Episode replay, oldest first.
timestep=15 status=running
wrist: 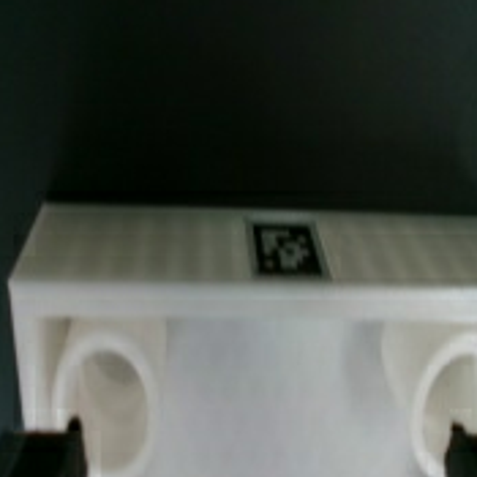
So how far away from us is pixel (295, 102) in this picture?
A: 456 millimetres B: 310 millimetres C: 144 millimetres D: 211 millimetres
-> C
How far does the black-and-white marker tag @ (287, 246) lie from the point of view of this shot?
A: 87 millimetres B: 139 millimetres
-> B
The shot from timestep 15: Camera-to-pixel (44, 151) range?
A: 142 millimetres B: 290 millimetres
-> A
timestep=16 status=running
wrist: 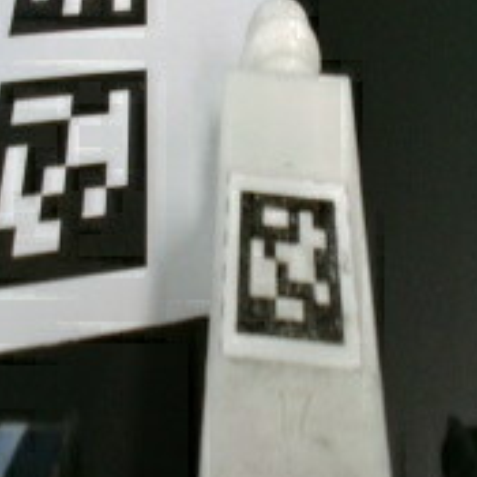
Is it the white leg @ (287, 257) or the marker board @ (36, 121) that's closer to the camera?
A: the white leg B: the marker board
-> A
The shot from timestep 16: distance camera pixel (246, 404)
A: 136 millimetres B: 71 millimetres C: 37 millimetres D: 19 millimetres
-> B
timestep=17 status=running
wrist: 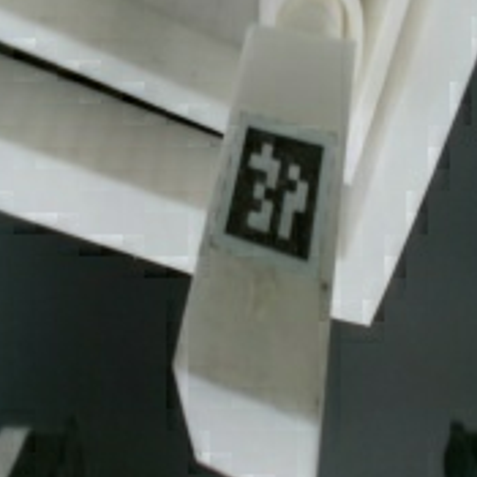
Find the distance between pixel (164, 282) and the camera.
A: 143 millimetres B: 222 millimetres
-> B
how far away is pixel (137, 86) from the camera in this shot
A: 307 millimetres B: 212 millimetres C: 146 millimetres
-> C
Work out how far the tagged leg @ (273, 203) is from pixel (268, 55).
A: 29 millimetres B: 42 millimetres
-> A
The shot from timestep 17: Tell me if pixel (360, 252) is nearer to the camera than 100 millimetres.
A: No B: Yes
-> A
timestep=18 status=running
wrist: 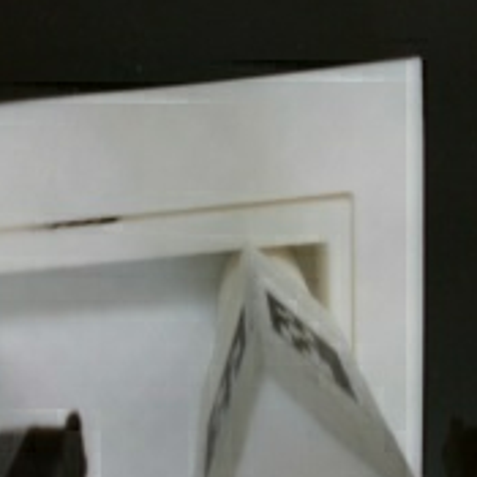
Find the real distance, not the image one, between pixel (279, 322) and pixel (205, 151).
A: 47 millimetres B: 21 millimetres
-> A
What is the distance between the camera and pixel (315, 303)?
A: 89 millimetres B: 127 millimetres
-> B
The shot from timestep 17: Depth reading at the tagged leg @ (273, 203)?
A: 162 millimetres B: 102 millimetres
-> B
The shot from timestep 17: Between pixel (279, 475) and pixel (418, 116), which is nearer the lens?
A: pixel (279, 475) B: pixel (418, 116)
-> A
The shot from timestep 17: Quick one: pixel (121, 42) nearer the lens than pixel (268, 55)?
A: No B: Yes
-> A
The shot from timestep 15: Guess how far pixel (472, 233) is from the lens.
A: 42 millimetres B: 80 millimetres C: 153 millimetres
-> C
